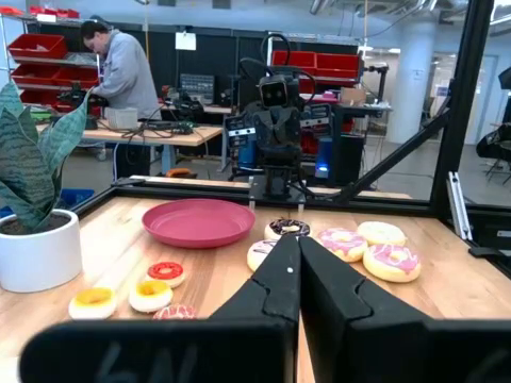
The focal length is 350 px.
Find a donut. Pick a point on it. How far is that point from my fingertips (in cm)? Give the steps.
Where the fingertips would meet: at (298, 255), depth ≈ 11.0 cm
Donut: at (390, 261), depth ≈ 49.4 cm
Ahead = object depth - fingertip depth = 49.4 - 11.0 = 38.4 cm
Right of the fingertips ≈ 16.7 cm
Down from the fingertips ≈ 7.6 cm
Total distance = √(ahead² + right² + down²) = √(38.4² + 16.7² + 7.6²) = 42.6 cm
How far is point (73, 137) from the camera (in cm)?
42.7
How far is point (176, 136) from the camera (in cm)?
202.0
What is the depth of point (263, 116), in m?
0.57
